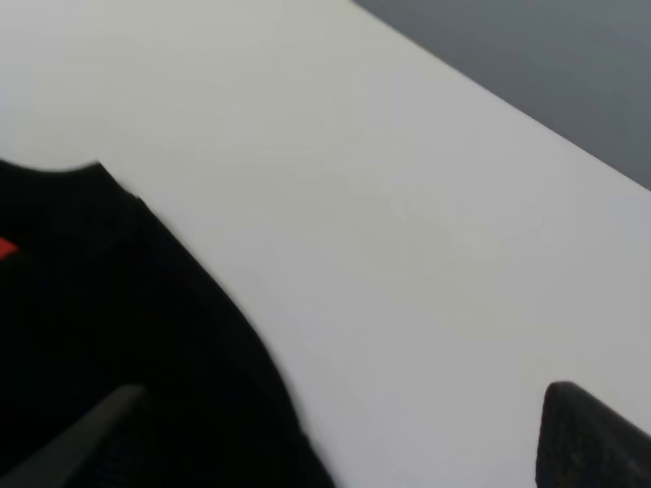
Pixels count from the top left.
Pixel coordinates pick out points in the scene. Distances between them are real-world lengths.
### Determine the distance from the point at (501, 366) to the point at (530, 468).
About 4.1cm apart.

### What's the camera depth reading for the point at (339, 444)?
The camera is 23.8cm from the point at (339, 444).

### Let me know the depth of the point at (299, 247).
Looks like 26.4cm.

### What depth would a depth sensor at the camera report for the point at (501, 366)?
About 25.7cm from the camera.

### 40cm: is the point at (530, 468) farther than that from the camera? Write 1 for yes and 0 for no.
0

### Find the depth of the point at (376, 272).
About 26.2cm from the camera.

